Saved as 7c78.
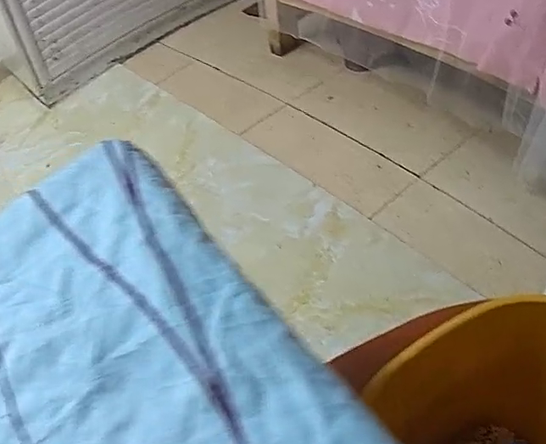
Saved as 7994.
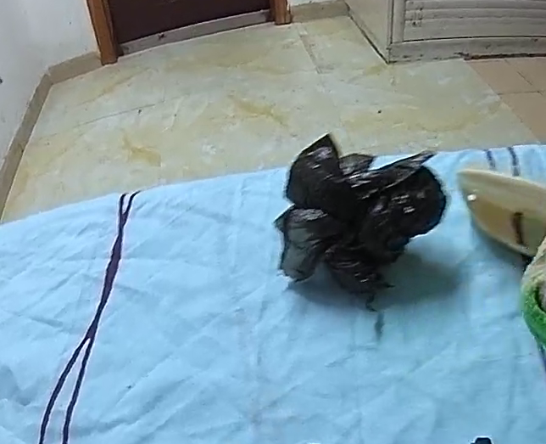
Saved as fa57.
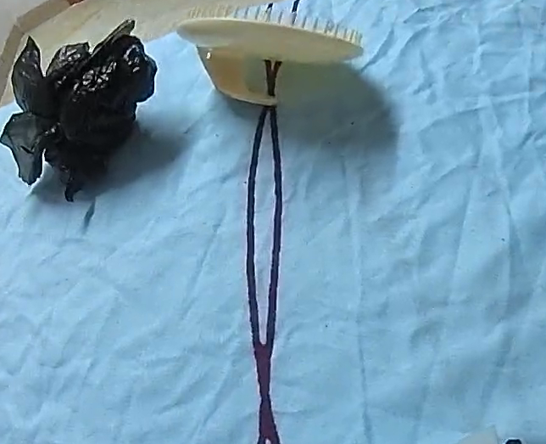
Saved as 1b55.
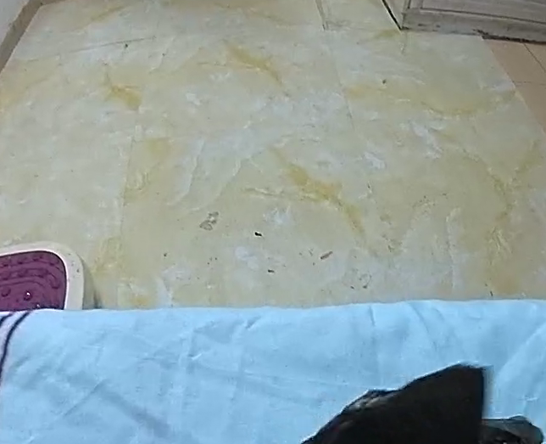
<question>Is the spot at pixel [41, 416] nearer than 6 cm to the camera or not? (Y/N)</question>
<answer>N</answer>
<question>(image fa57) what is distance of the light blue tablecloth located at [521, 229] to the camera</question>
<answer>14.7 cm</answer>
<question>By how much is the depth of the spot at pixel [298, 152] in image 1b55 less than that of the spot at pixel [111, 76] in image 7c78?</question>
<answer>56.4 cm</answer>
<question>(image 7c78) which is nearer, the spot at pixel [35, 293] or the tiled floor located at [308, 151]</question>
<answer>the spot at pixel [35, 293]</answer>
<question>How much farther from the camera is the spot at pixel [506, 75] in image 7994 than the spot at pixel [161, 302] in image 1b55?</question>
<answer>79.9 cm</answer>
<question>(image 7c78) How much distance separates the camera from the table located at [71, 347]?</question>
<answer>20.8 cm</answer>
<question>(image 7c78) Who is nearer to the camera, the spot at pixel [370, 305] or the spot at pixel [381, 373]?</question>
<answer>the spot at pixel [381, 373]</answer>
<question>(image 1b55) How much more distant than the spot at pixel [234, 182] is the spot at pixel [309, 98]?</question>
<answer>21.6 cm</answer>
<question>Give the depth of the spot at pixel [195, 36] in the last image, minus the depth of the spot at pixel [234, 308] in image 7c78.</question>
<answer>153.9 cm</answer>
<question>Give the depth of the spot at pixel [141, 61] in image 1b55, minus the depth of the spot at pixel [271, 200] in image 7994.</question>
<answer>138.4 cm</answer>
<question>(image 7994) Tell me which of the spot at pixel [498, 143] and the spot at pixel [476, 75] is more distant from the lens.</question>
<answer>the spot at pixel [476, 75]</answer>
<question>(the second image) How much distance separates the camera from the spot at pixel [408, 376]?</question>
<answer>18.7 cm</answer>
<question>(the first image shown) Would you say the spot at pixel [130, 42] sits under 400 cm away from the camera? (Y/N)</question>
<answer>Y</answer>
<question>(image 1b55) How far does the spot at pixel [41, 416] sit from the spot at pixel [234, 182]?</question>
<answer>114.2 cm</answer>
